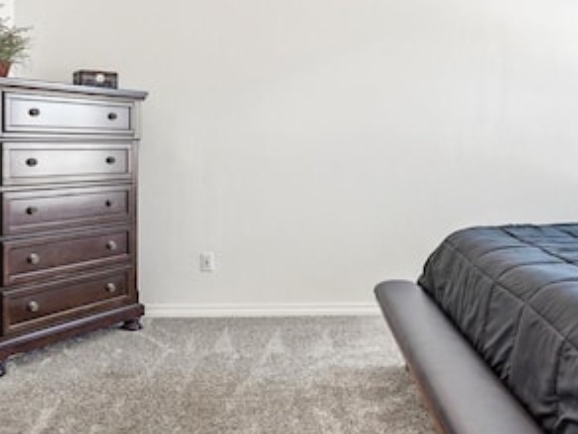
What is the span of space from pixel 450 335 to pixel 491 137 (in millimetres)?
2231

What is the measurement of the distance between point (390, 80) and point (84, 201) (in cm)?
203

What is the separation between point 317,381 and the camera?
3.00 metres

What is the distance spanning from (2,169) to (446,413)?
2441 millimetres

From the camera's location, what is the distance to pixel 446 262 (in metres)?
2.72

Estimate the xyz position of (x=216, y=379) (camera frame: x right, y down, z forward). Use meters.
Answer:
(-0.33, 0.74, 3.06)

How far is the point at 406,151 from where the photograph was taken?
4115 mm

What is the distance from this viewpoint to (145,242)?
4.19 meters

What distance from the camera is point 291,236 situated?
4181mm

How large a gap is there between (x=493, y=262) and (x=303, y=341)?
5.26 ft

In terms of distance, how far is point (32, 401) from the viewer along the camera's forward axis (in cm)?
287

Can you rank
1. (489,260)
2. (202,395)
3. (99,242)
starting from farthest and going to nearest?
(99,242) > (202,395) > (489,260)

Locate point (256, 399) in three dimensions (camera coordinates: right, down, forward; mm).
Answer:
(-130, 767, 2808)

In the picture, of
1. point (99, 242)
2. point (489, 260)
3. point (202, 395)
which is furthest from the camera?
point (99, 242)

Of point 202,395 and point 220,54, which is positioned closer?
point 202,395

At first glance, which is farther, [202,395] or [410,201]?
[410,201]

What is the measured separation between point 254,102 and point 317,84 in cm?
43

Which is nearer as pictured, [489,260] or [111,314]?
[489,260]

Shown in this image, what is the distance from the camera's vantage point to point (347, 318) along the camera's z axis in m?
4.07

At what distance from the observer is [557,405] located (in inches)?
60.1

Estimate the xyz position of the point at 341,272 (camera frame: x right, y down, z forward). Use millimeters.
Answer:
(356, 355, 4202)

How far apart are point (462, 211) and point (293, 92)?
1.37m

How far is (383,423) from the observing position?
2.53 metres
